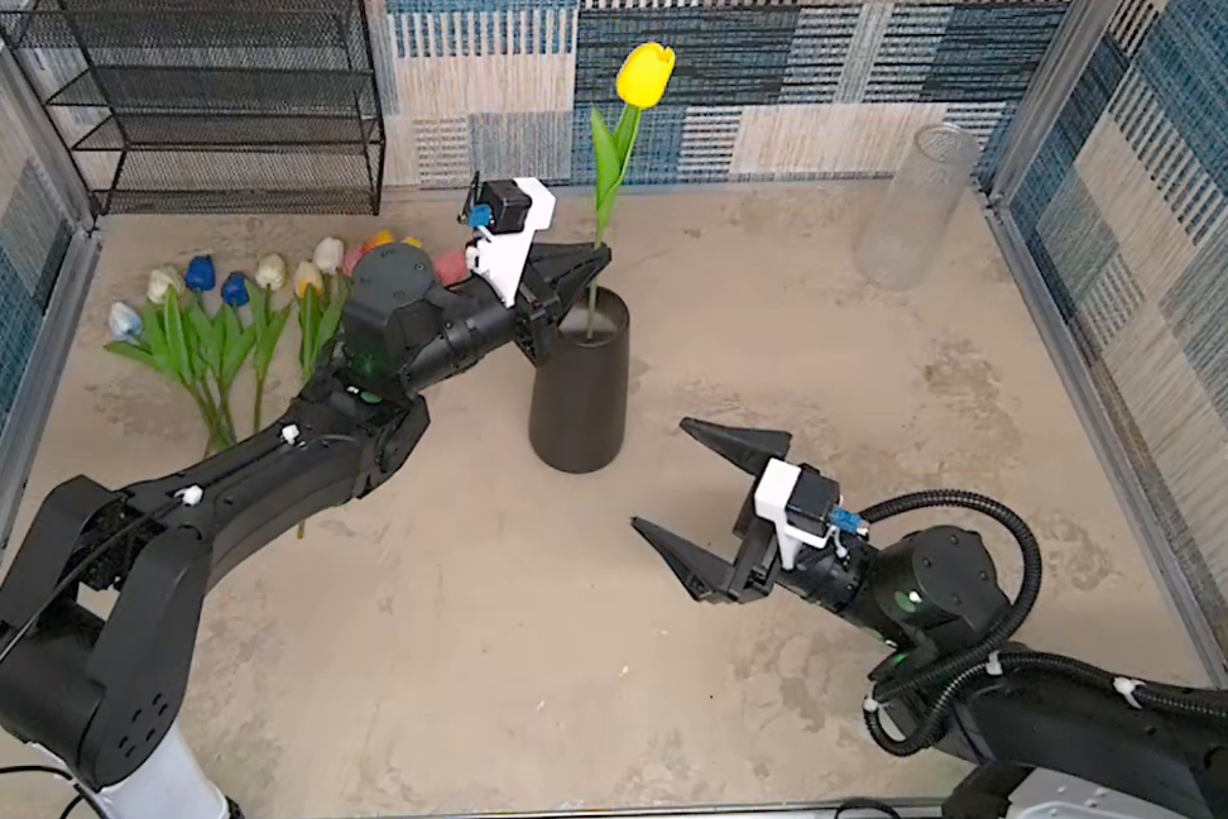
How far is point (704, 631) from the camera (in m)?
0.876
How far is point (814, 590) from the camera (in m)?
0.682
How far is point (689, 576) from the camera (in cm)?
70.7
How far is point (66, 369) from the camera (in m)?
1.078
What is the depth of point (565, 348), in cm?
83.8
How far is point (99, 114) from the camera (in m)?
1.159
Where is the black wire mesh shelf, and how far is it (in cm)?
(183, 85), 113.9 cm
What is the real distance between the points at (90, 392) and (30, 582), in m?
0.612
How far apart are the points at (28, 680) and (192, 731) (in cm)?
41.0
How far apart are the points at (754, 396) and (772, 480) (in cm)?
43.2
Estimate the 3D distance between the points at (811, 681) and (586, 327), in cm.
37.4
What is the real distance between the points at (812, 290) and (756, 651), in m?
0.453
